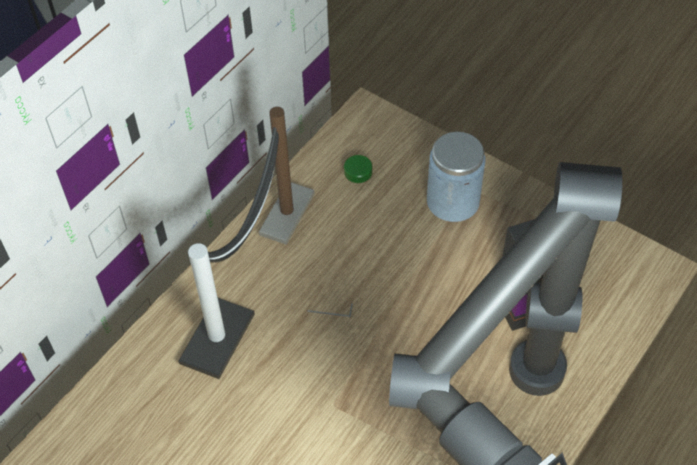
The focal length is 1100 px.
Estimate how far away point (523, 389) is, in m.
1.657
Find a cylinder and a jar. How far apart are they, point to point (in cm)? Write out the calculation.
Cylinder: pixel (358, 168), depth ≈ 189.4 cm
Jar: pixel (455, 176), depth ≈ 175.1 cm
Gap across the image ≈ 15.5 cm
Depth gap = 189.4 − 175.1 = 14.3 cm
Distance = √(gap across the image² + depth gap²) = √(15.5² + 14.3²) = 21.1 cm
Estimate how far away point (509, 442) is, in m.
1.259
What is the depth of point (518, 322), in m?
1.709
